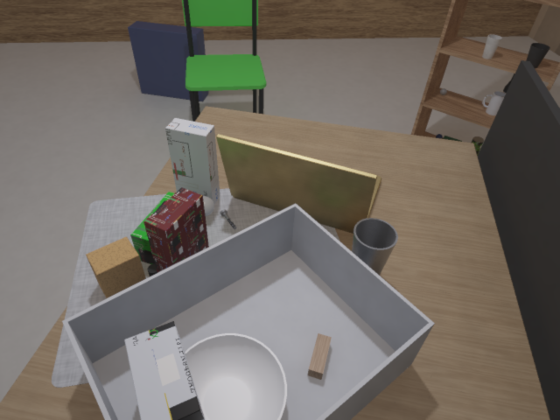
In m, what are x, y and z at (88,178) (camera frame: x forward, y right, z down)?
(2.260, -1.076, -0.175)

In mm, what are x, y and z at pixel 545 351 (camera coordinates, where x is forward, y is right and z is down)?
(667, 441, 235)

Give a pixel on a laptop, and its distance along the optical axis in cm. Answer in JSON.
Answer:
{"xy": [297, 183], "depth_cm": 76.4}

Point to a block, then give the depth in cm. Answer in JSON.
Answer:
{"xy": [319, 356], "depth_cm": 61.0}

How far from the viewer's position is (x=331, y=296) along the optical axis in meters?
0.72

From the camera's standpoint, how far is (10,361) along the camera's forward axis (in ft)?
4.85

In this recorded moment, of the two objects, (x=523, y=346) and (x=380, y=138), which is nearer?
(x=523, y=346)

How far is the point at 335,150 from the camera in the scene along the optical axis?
105.5 centimetres

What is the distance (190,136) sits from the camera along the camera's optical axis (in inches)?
30.09

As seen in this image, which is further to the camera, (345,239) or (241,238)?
(345,239)

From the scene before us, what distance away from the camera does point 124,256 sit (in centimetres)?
66.2

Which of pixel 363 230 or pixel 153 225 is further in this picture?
pixel 363 230

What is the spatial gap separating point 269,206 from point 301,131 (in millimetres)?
334

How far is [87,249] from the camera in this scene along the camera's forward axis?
776 millimetres

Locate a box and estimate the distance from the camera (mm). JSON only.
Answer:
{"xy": [116, 267], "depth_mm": 651}

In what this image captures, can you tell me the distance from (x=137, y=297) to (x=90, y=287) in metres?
0.18

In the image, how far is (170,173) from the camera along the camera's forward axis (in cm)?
95.8

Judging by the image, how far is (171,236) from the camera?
606mm

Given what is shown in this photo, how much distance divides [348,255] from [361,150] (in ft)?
1.60

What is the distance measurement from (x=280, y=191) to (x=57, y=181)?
1.89 m
